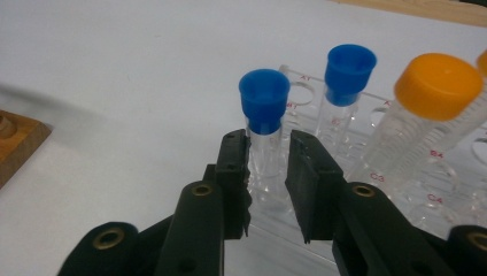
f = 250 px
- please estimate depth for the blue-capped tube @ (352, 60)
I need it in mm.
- roughly 89 mm
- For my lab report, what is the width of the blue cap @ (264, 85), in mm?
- roughly 13 mm
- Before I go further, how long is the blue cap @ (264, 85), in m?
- roughly 0.02 m
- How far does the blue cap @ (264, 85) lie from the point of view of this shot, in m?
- roughly 0.07 m
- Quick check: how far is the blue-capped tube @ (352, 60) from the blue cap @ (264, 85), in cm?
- roughly 4 cm
